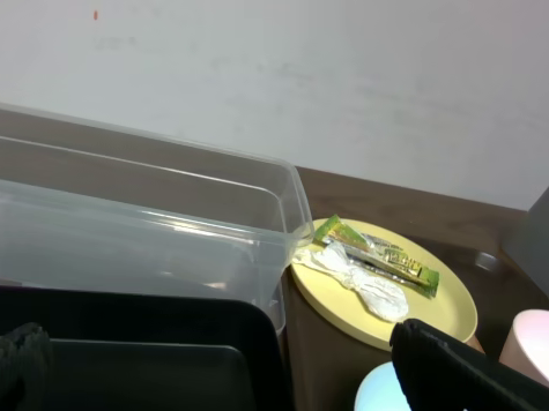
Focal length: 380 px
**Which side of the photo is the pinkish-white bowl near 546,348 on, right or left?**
Right

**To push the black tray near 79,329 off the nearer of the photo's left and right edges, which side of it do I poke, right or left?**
Right

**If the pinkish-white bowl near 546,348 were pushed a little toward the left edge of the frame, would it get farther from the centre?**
No

